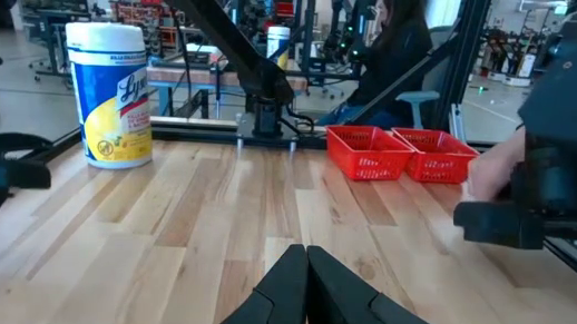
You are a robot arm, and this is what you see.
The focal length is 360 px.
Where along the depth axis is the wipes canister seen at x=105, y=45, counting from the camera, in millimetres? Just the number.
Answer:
501
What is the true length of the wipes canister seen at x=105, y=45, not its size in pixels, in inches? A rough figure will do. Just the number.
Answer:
8
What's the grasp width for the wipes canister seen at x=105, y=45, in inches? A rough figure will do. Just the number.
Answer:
4
